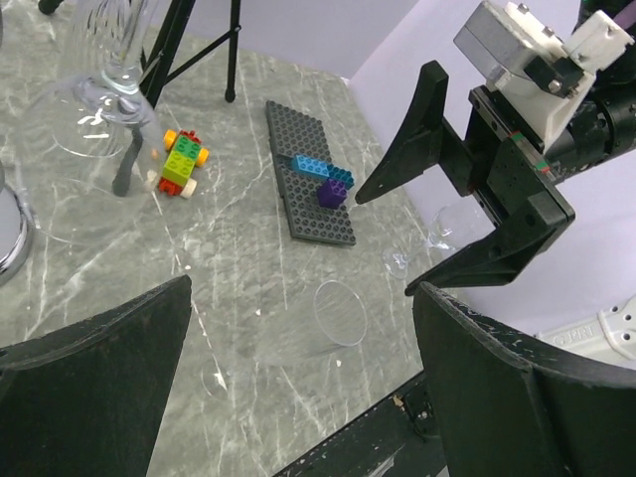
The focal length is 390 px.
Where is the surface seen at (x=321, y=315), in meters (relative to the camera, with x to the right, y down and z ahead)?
(0.004, 0.056, 0.295)

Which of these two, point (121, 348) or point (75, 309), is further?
point (75, 309)

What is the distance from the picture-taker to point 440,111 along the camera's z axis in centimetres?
27.6

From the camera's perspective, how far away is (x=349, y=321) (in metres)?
0.309

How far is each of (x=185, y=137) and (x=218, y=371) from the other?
0.974 ft

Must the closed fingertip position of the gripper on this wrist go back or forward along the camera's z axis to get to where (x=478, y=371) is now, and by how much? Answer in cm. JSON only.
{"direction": "back", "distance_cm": 6.2}

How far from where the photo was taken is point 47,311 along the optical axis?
0.365 meters

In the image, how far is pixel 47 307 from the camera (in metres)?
0.366

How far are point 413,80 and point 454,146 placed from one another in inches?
28.03

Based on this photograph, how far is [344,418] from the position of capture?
507 mm

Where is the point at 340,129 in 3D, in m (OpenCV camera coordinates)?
(0.053, -0.249, 0.871)

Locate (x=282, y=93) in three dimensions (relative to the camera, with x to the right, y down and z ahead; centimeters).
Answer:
(-7.0, -30.3, 79.8)

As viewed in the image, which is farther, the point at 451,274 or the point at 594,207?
the point at 594,207

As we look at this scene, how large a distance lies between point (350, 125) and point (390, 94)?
5.90 inches

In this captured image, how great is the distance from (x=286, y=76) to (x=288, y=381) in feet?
2.110

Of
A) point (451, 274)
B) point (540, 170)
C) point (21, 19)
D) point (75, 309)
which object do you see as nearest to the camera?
point (540, 170)

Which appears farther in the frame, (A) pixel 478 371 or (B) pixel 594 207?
(B) pixel 594 207

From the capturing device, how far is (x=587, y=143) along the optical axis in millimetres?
242

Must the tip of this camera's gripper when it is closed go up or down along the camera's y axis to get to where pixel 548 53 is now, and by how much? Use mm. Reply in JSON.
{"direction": "up", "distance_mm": 103}

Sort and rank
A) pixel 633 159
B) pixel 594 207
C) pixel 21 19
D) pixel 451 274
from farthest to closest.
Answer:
pixel 594 207 → pixel 633 159 → pixel 21 19 → pixel 451 274

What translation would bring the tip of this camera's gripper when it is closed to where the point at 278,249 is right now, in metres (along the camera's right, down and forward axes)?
(-0.051, -0.004, 0.433)

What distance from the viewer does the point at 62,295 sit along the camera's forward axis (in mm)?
378

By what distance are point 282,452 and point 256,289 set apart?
0.199 metres

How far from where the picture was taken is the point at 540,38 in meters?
0.178

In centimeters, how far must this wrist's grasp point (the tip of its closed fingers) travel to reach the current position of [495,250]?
14.8

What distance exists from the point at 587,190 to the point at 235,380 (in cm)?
69.5

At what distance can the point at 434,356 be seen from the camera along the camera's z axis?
12.0 centimetres
